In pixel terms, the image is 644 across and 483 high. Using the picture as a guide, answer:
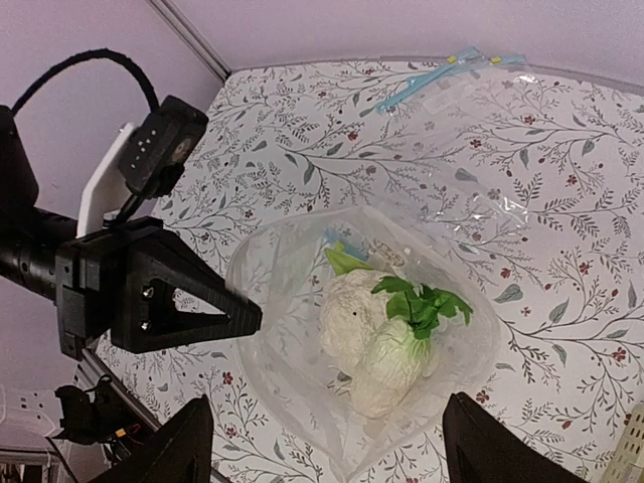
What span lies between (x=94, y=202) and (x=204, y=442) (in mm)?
136

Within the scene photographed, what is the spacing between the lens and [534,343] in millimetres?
305

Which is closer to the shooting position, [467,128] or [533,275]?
[533,275]

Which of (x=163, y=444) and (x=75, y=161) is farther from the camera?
(x=75, y=161)

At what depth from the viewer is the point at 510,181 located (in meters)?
0.380

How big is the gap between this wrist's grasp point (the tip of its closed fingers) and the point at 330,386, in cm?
30.1

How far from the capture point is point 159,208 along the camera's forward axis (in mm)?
644

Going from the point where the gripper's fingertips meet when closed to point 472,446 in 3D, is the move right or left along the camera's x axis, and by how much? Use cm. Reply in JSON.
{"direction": "right", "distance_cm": 3.7}

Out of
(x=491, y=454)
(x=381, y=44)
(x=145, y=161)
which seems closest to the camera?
(x=491, y=454)

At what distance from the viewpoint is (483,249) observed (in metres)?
0.367

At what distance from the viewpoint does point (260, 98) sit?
25.34 inches

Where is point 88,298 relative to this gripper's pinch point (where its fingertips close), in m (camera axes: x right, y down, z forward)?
(-0.117, -0.024, 0.046)

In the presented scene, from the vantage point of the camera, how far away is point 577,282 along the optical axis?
30.6 cm

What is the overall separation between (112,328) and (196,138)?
12.1cm

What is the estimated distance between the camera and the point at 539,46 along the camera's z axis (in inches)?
15.73

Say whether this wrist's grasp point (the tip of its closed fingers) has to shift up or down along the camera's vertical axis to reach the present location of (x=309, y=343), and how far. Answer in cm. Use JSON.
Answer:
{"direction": "down", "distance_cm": 7.4}

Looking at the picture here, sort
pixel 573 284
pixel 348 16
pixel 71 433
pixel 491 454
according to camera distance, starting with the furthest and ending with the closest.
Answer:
pixel 348 16
pixel 71 433
pixel 573 284
pixel 491 454

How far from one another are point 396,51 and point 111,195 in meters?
0.553

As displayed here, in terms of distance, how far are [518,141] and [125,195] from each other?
0.446 meters

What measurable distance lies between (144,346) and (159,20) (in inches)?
28.92

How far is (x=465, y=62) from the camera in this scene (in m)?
0.471

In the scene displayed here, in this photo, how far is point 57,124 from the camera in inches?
18.76

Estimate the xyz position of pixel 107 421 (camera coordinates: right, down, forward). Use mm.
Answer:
(-353, 296, 429)

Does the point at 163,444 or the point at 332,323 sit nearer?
the point at 163,444

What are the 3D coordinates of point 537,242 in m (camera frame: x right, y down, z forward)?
(0.246, 0.003, 0.341)

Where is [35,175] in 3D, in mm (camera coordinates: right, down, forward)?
(-522, -116, 463)

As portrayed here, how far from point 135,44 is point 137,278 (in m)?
0.658
